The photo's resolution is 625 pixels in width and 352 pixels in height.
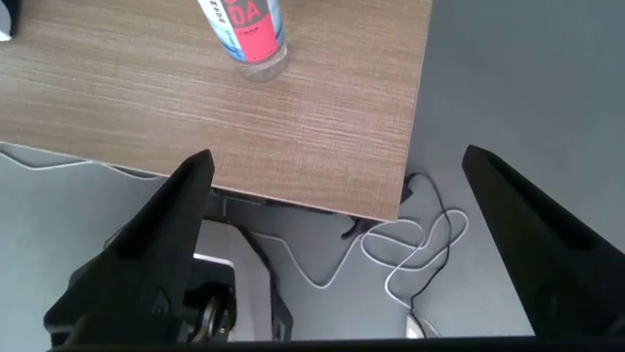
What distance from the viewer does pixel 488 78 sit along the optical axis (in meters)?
1.09

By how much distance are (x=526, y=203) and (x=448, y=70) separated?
45.04 inches

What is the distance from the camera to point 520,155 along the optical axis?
1064mm

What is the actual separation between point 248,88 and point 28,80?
0.23 metres

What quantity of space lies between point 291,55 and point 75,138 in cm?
23.9

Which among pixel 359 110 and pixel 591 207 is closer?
pixel 359 110

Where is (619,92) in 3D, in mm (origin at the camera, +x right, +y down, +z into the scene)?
(1060, -286, 1087)

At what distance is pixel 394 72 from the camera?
33.6cm

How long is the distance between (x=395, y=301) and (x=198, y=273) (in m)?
0.62

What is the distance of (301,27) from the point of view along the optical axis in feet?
1.12

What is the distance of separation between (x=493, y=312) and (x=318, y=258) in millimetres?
583

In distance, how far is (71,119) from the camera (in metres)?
0.33

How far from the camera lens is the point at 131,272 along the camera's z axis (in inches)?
2.73

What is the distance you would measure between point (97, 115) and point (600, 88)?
1458mm

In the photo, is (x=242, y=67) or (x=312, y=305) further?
(x=312, y=305)

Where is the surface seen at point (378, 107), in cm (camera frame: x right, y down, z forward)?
(6.9, -7.1, 33.0)

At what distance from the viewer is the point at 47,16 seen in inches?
13.54

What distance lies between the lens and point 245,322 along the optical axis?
27.90 inches

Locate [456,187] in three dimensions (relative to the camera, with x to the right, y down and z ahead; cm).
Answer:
(48.1, 3.9, 105.4)

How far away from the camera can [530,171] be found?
1.06 m
